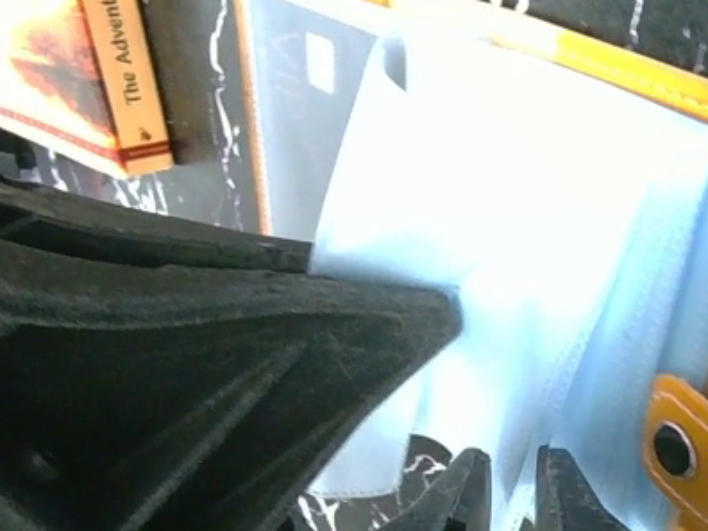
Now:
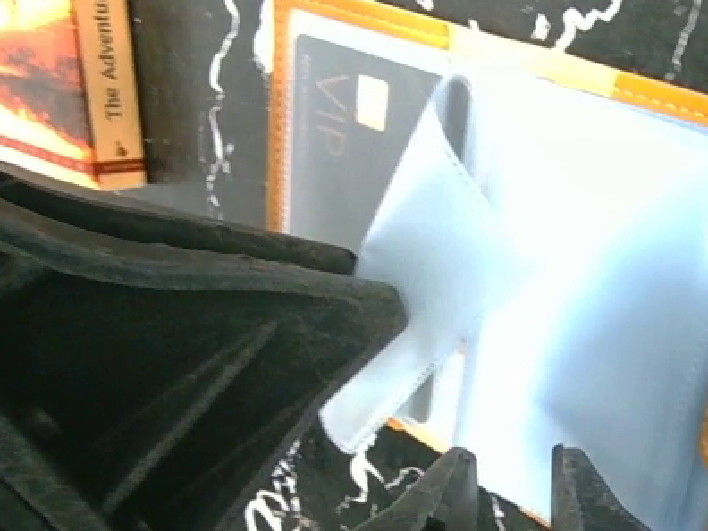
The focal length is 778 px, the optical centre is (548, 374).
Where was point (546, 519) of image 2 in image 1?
[532, 519]
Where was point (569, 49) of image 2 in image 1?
[525, 20]
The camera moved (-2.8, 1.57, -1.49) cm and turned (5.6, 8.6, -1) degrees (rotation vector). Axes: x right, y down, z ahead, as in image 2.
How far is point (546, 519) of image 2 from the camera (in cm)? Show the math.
Same point in image 1: (532, 519)
Lens distortion: small
Without the rotation = (532, 519) rotated by (-5.6, -8.6, 1) degrees = (409, 601)
Disparity in x = 409 − 546 = -137 px
Pixels from centre = 409 − 548 = -139 px
Depth = (focal length × move right − pixels from centre × move ahead) ÷ disparity = (778 × (-2.8) − (-139) × (-1.49)) ÷ (-137) = (-2178.4 − 207.11) ÷ (-137) = -2385.51 ÷ (-137) = 17.4 cm
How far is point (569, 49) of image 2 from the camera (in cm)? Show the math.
Same point in image 1: (525, 20)
Lens distortion: small
Without the rotation = (525, 20) rotated by (-5.6, -8.6, 1) degrees = (415, 102)
Disparity in x = 415 − 569 = -154 px
Pixels from centre = 415 − 548 = -133 px
Depth = (focal length × move right − pixels from centre × move ahead) ÷ disparity = (778 × (-2.8) − (-133) × (-1.49)) ÷ (-154) = (-2178.4 − 198.17) ÷ (-154) = -2376.57 ÷ (-154) = 15.4 cm
